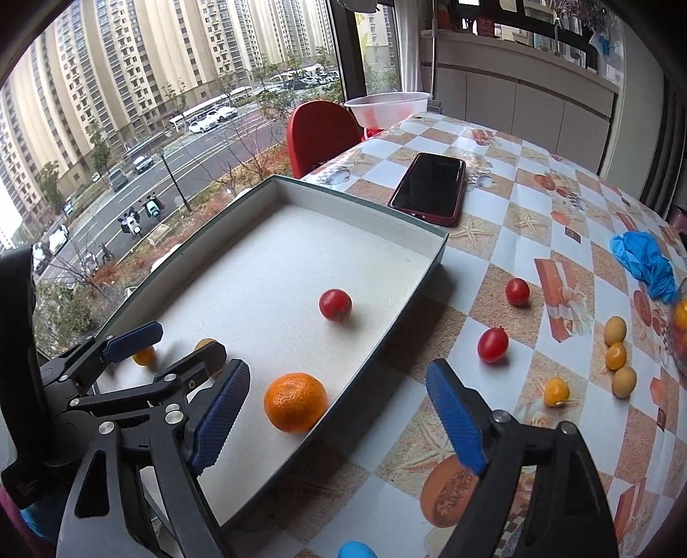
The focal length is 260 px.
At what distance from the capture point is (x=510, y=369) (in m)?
0.154

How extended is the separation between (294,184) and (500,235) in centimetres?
22.9

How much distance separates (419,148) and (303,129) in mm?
572

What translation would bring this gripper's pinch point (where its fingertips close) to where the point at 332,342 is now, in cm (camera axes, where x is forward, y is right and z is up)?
(5.8, -0.4, 0.1)

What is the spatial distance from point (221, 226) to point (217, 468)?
228 millimetres

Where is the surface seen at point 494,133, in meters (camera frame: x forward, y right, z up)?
(0.415, 0.339, 0.345)

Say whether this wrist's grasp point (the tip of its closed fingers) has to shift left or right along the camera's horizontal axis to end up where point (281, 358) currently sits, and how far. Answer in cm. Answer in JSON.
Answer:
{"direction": "left", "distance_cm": 4.1}

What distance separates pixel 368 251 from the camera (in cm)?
23.7

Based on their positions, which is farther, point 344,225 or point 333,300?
point 344,225

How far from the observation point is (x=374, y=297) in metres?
0.207

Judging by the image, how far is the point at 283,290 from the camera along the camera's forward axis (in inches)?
8.69

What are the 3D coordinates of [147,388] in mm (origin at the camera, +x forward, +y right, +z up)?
(103, -97, -49)

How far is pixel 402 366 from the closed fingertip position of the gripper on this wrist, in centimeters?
6.3

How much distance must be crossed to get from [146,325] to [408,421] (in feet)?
0.691

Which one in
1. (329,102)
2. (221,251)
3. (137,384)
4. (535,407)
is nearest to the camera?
(535,407)

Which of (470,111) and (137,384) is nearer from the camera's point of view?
(137,384)

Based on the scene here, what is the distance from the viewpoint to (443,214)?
9.90 inches

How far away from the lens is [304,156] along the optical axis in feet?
2.690

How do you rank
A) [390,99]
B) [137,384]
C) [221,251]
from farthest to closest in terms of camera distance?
[390,99] → [221,251] → [137,384]

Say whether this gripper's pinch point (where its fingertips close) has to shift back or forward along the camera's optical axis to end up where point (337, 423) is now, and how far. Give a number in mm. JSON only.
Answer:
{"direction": "forward", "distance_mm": 26}

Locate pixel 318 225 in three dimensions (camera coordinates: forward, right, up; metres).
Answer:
(0.267, -0.019, 0.070)

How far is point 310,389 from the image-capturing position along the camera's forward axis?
5.51 inches

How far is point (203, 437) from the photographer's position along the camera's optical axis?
0.068 meters

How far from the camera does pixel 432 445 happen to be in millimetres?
136

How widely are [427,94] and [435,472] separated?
128.9cm

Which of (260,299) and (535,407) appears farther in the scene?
(260,299)

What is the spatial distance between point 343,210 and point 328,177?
0.358 feet
